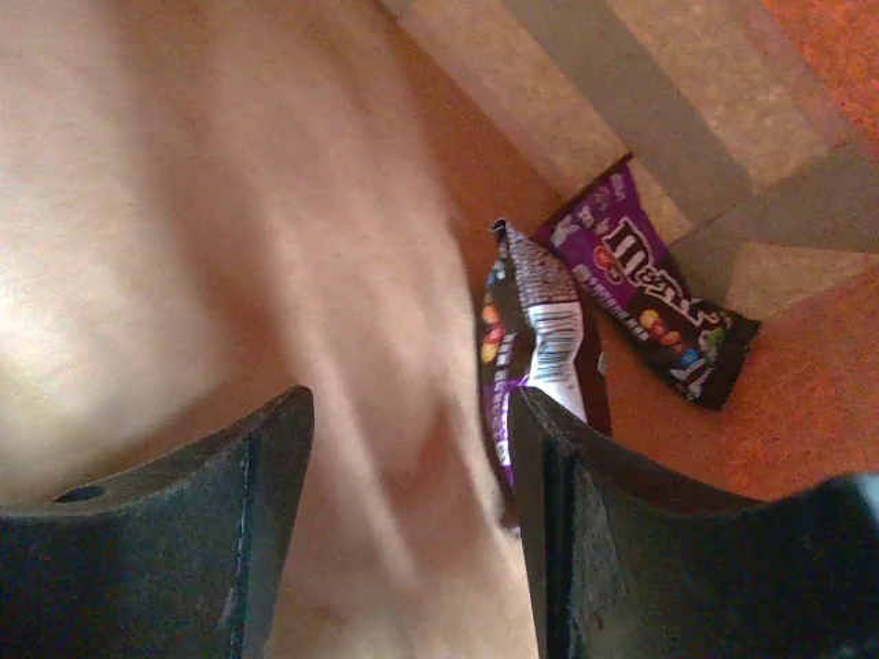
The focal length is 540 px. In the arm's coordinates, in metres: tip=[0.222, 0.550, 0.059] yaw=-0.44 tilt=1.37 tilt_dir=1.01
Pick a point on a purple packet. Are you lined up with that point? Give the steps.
Purple packet: pixel (646, 304)
Where the gripper would land if lowered vertically: (366, 422)
Error right in the picture ≈ 0.137 m
Error up in the picture ≈ 0.077 m
Picture right, in the arm's axes = (cos(yaw), sin(yaw)) = (cos(-0.44), sin(-0.44)) = (0.905, -0.426)
Picture up, in the arm's axes = (-sin(yaw), cos(yaw)) = (0.426, 0.905)
Move = error right × picture right + error up × picture up = 0.137 × (0.905, -0.426) + 0.077 × (0.426, 0.905) = (0.157, 0.011) m
Target = tip + move = (0.222, 0.550) + (0.157, 0.011) = (0.379, 0.561) m
Length of the move = √(0.157² + 0.011²) = 0.157 m
Lined up (within 0.02 m)? 0.157 ≥ 0.02, so no
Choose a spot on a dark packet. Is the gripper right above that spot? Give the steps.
Dark packet: pixel (543, 345)
Where the gripper would land if lowered vertically: (366, 422)
Error right in the picture ≈ 0.054 m
Error up in the picture ≈ 0.030 m
Picture right, in the arm's axes = (cos(yaw), sin(yaw)) = (cos(-0.44), sin(-0.44)) = (0.905, -0.426)
Picture up, in the arm's axes = (-sin(yaw), cos(yaw)) = (0.426, 0.905)
Move = error right × picture right + error up × picture up = 0.054 × (0.905, -0.426) + 0.030 × (0.426, 0.905) = (0.062, 0.004) m
Target = tip + move = (0.222, 0.550) + (0.062, 0.004) = (0.284, 0.554) m
Length of the move = √(0.062² + 0.004²) = 0.062 m
Lined up (within 0.02 m)? 0.062 ≥ 0.02, so no
